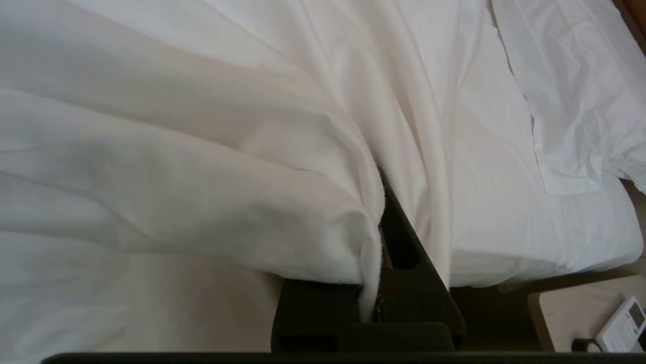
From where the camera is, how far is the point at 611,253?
54.2 centimetres

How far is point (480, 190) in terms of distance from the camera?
0.400m

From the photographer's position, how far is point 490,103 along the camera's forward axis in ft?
1.553

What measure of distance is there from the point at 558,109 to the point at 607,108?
2.30 inches

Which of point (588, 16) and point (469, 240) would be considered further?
point (588, 16)

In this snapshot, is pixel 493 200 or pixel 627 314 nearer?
pixel 493 200

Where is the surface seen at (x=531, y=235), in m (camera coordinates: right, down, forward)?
(0.279, 0.069, 0.433)

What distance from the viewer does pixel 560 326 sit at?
1.598ft

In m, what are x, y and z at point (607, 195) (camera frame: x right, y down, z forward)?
(0.486, 0.020, 0.548)

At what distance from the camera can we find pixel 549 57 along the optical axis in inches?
20.49

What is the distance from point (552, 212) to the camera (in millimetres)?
461

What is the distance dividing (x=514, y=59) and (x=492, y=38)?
0.052m

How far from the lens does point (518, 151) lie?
0.461 meters

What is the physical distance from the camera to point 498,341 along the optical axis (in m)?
0.685

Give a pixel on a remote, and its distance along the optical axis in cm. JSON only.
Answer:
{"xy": [623, 326], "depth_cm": 54.5}

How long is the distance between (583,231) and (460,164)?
28.0cm

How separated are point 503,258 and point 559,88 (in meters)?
0.293
